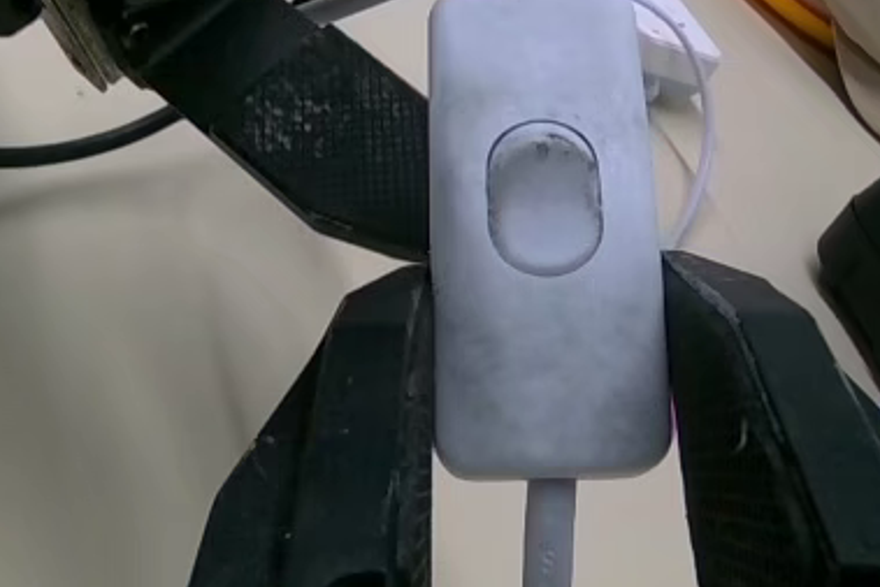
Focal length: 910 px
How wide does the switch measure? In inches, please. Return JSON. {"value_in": 0.5}
